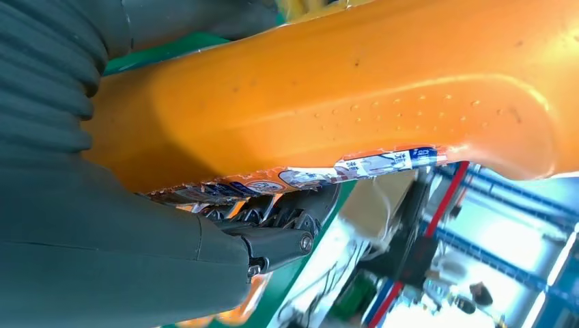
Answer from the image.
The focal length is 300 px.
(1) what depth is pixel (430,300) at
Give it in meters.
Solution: about 3.36 m
